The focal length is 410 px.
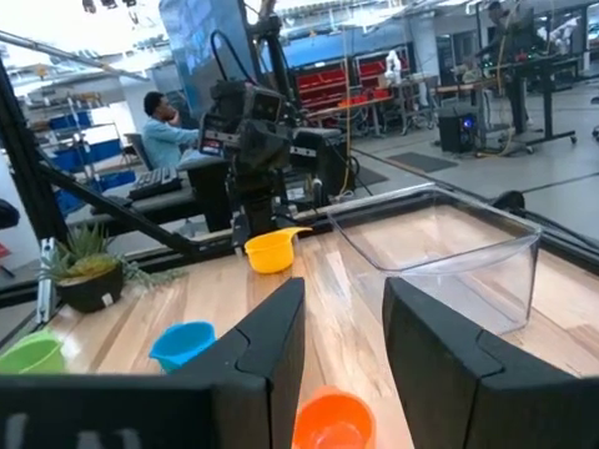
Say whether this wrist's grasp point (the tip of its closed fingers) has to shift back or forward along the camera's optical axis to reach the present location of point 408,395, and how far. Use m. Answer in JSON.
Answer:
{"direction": "back", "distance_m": 0.024}

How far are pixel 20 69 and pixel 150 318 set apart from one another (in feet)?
16.79

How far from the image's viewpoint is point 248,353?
0.215 feet

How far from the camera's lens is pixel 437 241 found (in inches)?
24.72

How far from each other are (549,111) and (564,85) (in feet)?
1.29

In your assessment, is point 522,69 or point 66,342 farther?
point 522,69

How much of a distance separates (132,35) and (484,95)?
13.404 ft

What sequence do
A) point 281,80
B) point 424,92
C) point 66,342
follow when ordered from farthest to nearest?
point 424,92, point 281,80, point 66,342

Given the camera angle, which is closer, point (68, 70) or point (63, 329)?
point (63, 329)

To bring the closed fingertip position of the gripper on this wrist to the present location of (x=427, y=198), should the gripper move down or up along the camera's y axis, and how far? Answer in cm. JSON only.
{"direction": "up", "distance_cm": 7.0}

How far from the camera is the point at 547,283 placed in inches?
17.84

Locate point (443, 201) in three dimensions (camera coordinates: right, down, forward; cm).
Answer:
(28.2, -4.5, 78.5)

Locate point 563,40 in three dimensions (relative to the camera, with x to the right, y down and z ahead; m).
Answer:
(2.958, -2.062, 4.450)

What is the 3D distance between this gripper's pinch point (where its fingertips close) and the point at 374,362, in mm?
306

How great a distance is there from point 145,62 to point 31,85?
1.27 metres

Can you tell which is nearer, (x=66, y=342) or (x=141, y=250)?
(x=66, y=342)

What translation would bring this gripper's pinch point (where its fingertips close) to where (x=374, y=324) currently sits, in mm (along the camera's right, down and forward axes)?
(71, 92, 337)

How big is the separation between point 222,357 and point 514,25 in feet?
18.22

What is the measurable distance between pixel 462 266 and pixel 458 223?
36.4cm

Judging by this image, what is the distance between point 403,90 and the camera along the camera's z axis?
5.05 m

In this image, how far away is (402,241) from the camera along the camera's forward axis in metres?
0.66

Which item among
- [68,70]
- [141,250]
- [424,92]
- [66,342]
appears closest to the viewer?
[66,342]

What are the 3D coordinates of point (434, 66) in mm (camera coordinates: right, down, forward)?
(1667, -1938, 4937)

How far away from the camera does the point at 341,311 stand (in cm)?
49.0

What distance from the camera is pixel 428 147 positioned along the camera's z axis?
16.979 feet

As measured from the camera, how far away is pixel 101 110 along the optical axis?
15.283ft

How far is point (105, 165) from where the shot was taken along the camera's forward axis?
4833 millimetres
